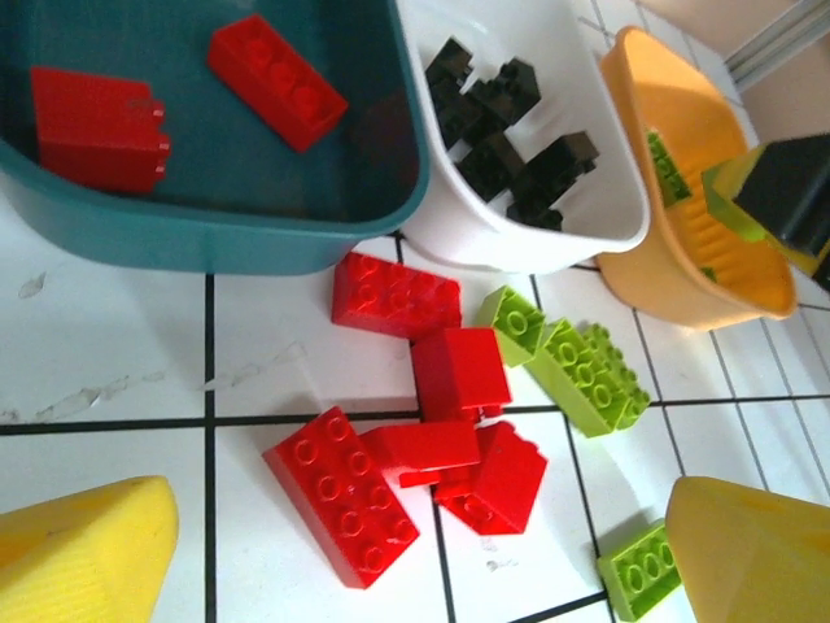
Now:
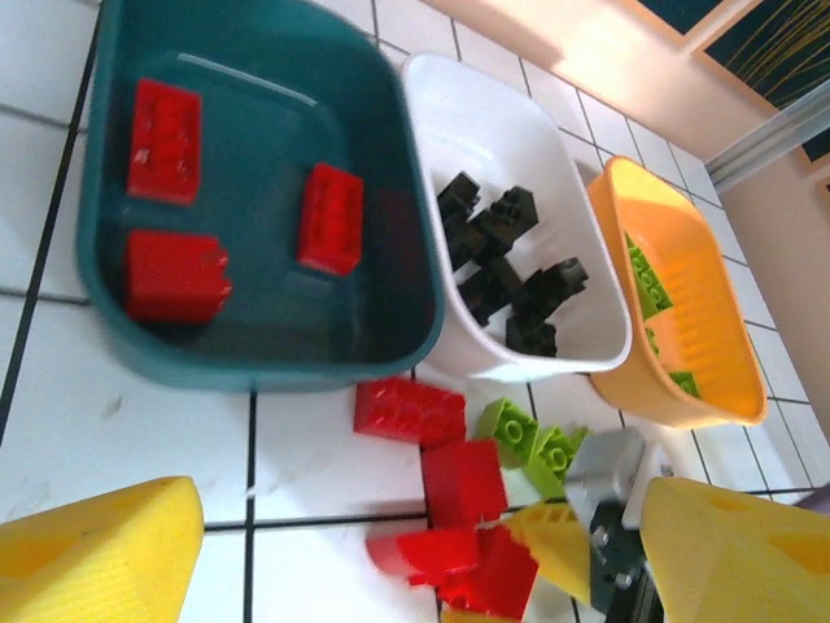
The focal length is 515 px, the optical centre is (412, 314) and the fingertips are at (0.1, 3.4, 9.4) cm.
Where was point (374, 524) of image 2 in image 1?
[358, 423]
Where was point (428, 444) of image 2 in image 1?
[418, 335]
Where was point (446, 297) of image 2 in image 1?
[431, 149]
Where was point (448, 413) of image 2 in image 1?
[440, 300]
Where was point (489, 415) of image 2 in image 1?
[488, 306]
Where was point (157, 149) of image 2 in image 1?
out of view
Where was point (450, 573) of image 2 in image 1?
[447, 470]
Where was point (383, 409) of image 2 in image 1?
[365, 294]
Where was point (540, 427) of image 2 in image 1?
[546, 322]
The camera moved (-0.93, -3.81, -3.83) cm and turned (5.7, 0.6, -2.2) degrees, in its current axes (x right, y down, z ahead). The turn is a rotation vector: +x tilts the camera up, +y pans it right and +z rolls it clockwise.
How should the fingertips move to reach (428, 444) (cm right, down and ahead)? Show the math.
Match in image 1: (418, 335)
Lens distortion: small
Without the rotation = (418, 335) rotated by (-5.7, -0.6, 2.2) degrees = (411, 387)
Disparity in y = 387 − 444 = -57 px
Pixels from centre = 387 − 314 = 73 px
Depth = (focal length × move down − pixels from centre × move ahead) / disparity = (515 × (-3.81) − 73 × (-3.83)) / (-57) = (-1962.15 − (-279.59)) / (-57) = -1682.56 / (-57) = 29.5 cm
Right of the camera = (x − centre x) × depth / focal length = (428 − 412) × 29.5 / 515 = 0.9 cm
Down from the camera = (y − centre y) × depth / focal length = (444 − 314) × 29.5 / 515 = 7.4 cm
From the fingertips = (right, down, depth) − fingertips = (0.9, 7.4, 29.5) − (0.1, 3.4, 9.4) = (0.8, 4.0, 20.1) cm
Is that point where the fingertips would close? no
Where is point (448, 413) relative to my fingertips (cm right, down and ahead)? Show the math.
Match in image 1: (440, 300)
Lens distortion: small
Without the rotation = (440, 300) rotated by (-5.7, -0.6, 2.2) degrees = (434, 352)
Disparity in y = 352 − 413 = -61 px
Pixels from centre = 352 − 314 = 38 px
Depth = (focal length × move down − pixels from centre × move ahead) / disparity = (515 × (-3.81) − 38 × (-3.83)) / (-61) = (-1962.15 − (-145.54)) / (-61) = -1816.61 / (-61) = 29.8 cm
Right of the camera = (x − centre x) × depth / focal length = (448 − 412) × 29.8 / 515 = 2.1 cm
Down from the camera = (y − centre y) × depth / focal length = (413 − 314) × 29.8 / 515 = 5.7 cm
From the fingertips = (right, down, depth) − fingertips = (2.1, 5.7, 29.8) − (0.1, 3.4, 9.4) = (2.0, 2.3, 20.4) cm
Is that point where the fingertips would close? no
